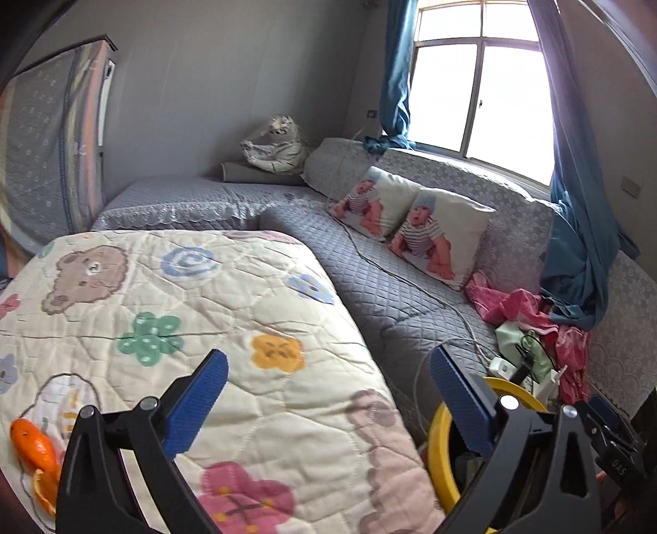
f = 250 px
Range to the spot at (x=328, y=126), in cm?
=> Approximately 217.7 centimetres.
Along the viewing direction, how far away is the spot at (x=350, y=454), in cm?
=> Approximately 18.2 centimetres.
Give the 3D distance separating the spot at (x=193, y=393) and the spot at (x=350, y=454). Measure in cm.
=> Approximately 16.9 centimetres.
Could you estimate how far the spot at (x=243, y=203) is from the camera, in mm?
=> Approximately 1288 millimetres.
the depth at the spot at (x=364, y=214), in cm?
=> Approximately 120.0 centimetres.
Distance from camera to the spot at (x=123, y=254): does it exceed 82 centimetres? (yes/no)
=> No.
